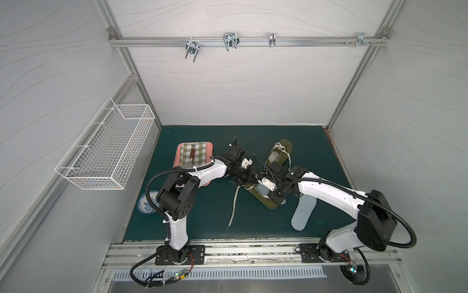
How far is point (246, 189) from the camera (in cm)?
90.4
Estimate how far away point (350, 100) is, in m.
1.070
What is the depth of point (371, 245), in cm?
45.8
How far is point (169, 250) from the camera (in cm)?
65.6
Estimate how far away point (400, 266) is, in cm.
73.9
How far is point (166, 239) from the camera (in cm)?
59.0
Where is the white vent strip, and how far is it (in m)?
(266, 273), 0.713 m
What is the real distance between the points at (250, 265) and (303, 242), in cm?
24.8
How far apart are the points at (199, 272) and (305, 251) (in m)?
0.447
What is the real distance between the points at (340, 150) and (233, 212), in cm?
81.4
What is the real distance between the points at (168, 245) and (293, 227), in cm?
53.2
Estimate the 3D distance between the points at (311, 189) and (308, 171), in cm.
6.8
